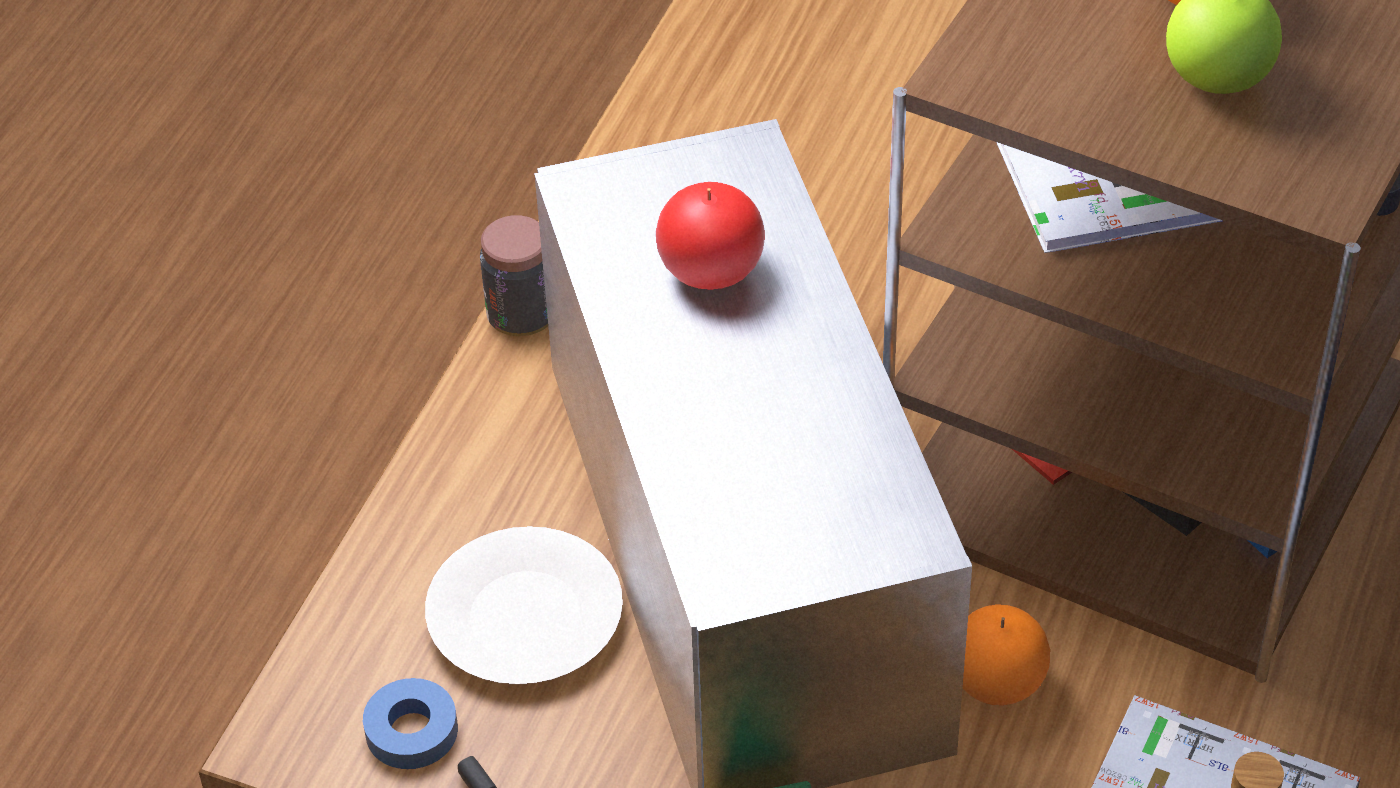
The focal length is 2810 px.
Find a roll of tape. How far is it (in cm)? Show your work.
Location: (415, 743)
Edge pixels: (365, 732), (455, 714)
Size in the image = sqrt((455 - 365)^2 + (732 - 714)^2) = 92 px
True size ≈ 6.8 cm
Depth = focal length * true size / size in the image = 2810 * 6.8 / 92 = 207.7 cm
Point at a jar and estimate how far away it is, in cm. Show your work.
Location: (514, 276)
Edge pixels: (507, 216), (518, 335)
Size in the image = sqrt((518 - 507)^2 + (335 - 216)^2) = 120 px
True size ≈ 10.3 cm
Depth = focal length * true size / size in the image = 2810 * 10.3 / 120 = 241.2 cm
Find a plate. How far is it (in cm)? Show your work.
Location: (523, 605)
Edge pixels: (425, 605), (621, 605)
Size in the image = 621 - 425 = 196 px
True size ≈ 15.2 cm
Depth = focal length * true size / size in the image = 2810 * 15.2 / 196 = 217.9 cm
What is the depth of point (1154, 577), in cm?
217.7
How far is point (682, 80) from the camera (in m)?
2.595
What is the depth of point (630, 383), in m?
2.041
